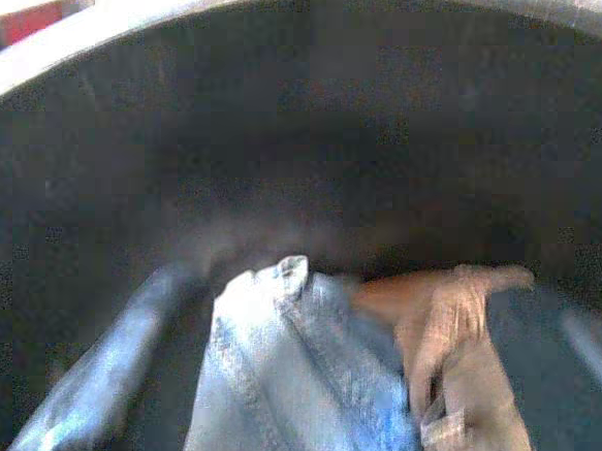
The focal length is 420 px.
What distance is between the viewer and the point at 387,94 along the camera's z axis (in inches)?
6.76

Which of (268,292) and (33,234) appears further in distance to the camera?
(268,292)

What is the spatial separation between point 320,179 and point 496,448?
5.75 inches

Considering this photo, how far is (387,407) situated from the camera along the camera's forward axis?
0.197 metres

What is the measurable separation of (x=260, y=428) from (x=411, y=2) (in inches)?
8.56

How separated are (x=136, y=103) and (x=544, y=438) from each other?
15.2 cm

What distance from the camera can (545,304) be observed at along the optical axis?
78 mm

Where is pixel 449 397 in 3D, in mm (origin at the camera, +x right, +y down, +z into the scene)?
(67, 77, 186)

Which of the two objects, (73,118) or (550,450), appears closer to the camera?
(550,450)

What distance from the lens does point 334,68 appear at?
0.161 meters

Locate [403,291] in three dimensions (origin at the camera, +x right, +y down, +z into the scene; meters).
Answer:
(0.067, 0.043, 0.273)

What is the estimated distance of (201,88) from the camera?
157 mm

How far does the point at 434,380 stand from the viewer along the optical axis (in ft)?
0.648

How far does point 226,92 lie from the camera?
0.163 meters

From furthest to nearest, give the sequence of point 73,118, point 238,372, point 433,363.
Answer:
point 238,372 > point 433,363 > point 73,118

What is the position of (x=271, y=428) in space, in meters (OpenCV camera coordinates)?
(-0.016, 0.112, 0.230)

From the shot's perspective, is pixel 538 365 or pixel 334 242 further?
pixel 334 242

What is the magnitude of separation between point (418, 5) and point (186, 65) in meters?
0.081

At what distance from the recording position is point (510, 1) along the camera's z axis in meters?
0.130

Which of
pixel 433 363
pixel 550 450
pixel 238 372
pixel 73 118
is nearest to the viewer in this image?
pixel 550 450

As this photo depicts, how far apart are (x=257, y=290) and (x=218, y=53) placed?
0.571ft

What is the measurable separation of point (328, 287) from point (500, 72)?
0.617 ft

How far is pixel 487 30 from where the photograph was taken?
140mm
